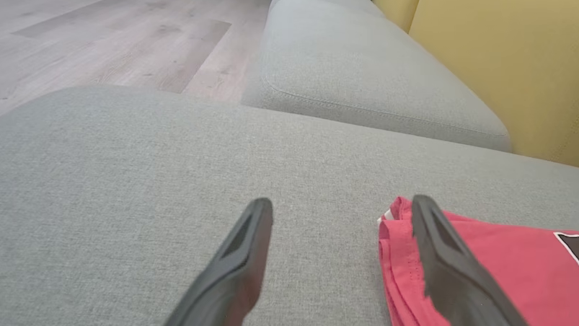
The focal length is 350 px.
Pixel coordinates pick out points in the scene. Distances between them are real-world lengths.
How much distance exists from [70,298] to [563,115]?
0.796 m

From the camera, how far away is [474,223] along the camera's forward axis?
0.243 meters

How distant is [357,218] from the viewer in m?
0.291

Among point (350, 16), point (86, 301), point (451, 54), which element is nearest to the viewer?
point (86, 301)

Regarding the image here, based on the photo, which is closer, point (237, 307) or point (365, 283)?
point (237, 307)

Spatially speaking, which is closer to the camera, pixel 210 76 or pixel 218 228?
pixel 218 228

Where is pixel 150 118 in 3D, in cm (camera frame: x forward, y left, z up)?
(39.9, 14.6, 4.7)

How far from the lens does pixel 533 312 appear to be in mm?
191

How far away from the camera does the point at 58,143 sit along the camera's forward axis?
0.335 metres

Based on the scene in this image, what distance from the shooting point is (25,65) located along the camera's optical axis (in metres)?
1.320

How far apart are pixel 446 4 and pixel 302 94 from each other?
912 millimetres

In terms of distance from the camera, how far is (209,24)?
2.232 meters

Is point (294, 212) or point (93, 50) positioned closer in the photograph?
point (294, 212)

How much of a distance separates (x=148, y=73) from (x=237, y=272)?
59.16 inches

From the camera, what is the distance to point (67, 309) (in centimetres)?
20.3

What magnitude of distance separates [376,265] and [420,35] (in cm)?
139.8

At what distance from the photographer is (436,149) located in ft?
1.470

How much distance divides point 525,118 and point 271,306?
75.8cm

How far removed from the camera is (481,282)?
68 millimetres

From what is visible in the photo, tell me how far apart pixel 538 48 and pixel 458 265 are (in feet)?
2.842

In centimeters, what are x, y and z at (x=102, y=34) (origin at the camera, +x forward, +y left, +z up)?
(172.8, 84.1, 58.4)

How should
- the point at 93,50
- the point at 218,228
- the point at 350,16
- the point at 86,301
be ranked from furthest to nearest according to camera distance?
1. the point at 93,50
2. the point at 350,16
3. the point at 218,228
4. the point at 86,301

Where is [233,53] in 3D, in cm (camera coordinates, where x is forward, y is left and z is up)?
(184.8, 27.3, 55.0)
